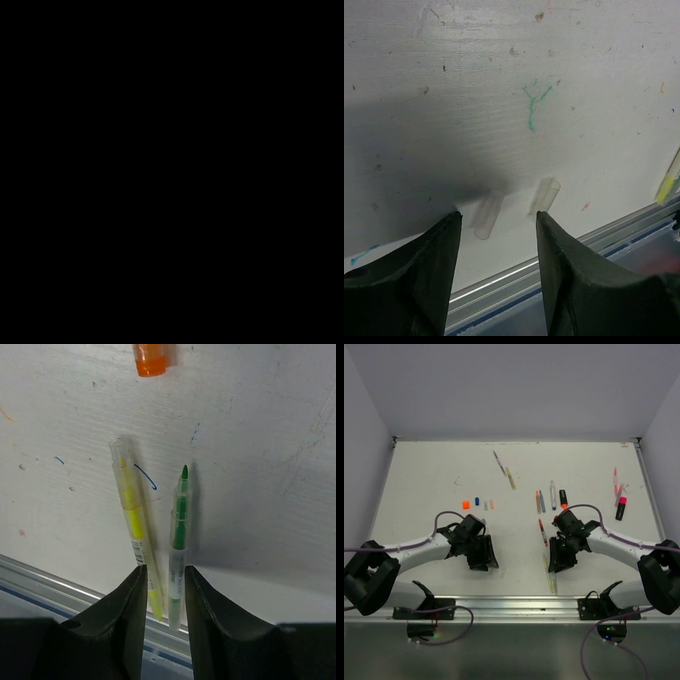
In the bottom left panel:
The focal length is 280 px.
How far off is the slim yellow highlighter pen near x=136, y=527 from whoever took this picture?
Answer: 5.6 inches
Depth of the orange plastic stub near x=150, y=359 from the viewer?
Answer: 3.4 inches
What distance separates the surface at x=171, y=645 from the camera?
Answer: 9.4 inches
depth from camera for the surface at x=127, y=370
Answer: 3.8 inches
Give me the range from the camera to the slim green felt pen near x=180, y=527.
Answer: 5.2 inches
